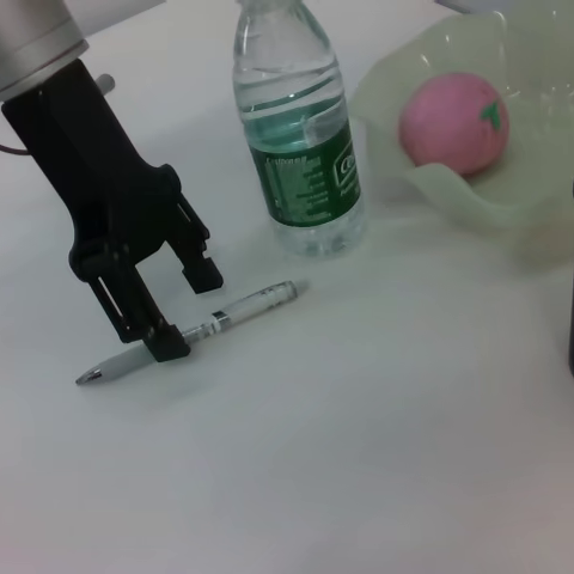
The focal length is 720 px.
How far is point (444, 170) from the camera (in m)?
0.388
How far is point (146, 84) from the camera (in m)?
0.695
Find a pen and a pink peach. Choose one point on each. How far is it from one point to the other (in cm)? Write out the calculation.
Pen: pixel (242, 306), depth: about 42.9 cm
Pink peach: pixel (452, 116), depth: about 43.9 cm
Gap in the image plane: about 17.1 cm
Depth gap = 43.9 - 42.9 = 1.0 cm
Total distance = sqrt(gap in the image plane^2 + depth gap^2) = sqrt(17.1^2 + 1.0^2) = 17.1 cm
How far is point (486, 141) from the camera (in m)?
0.445
